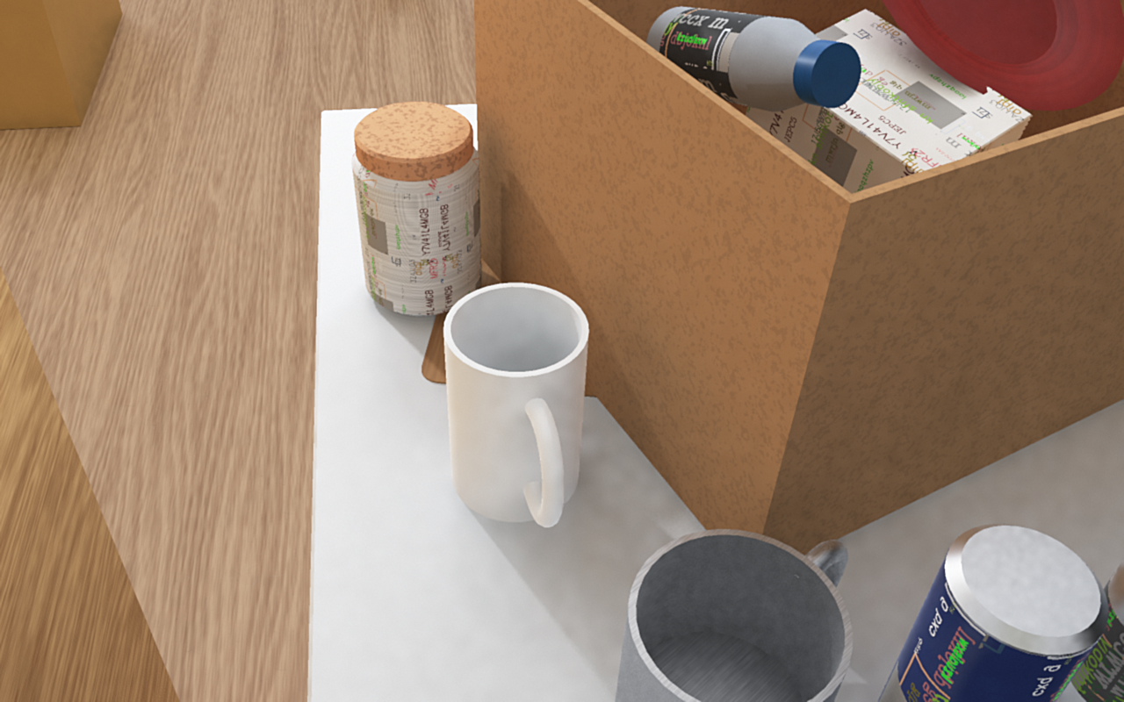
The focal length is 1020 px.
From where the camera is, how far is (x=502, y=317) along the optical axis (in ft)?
1.687

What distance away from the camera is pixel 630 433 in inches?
22.29

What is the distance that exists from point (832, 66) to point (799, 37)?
0.026 m

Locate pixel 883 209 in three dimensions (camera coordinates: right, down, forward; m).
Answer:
(0.115, -0.051, 0.364)

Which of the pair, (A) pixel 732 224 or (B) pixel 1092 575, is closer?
(B) pixel 1092 575

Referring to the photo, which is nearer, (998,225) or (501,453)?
(998,225)

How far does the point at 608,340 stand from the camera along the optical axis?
55.4 cm

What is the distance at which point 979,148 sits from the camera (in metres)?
0.523

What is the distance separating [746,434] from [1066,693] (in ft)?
0.595

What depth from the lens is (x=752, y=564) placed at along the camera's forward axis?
1.428 ft

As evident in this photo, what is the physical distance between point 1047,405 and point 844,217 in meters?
0.267

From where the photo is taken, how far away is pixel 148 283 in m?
2.129

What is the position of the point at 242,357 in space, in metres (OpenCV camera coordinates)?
(-0.617, 0.013, 1.970)

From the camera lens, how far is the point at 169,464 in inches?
69.32

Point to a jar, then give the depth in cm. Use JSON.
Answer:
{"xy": [418, 206], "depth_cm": 57.8}

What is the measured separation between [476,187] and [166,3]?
2982mm

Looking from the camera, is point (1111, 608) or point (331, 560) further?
point (331, 560)

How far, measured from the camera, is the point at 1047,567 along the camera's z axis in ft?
1.137
